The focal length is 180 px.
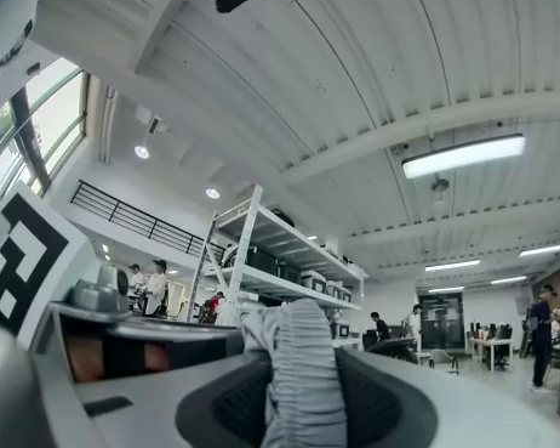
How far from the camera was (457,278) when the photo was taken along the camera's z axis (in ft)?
11.566

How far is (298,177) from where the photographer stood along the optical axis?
7.041 ft

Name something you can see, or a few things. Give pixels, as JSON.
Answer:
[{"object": "clothing", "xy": [303, 367]}]

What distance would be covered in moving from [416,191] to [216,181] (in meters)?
4.173

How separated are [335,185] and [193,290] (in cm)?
203.6

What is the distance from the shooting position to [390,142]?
1.446m

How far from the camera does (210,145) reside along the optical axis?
1.967 m

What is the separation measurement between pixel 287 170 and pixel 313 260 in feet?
3.679

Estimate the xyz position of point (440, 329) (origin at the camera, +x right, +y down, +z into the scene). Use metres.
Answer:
(4.845, 3.105, 3.675)

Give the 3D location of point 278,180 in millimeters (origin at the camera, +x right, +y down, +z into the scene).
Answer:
(-28, -543, 2301)

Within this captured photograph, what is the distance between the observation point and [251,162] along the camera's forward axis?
2.083 metres

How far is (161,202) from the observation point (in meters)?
5.588

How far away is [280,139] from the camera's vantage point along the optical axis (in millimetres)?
1933

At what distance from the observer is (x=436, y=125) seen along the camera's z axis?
1.141 m

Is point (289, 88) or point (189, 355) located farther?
point (289, 88)

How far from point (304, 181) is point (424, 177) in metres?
1.542

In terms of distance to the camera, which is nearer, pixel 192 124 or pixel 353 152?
pixel 353 152

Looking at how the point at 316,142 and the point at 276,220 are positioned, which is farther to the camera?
the point at 316,142
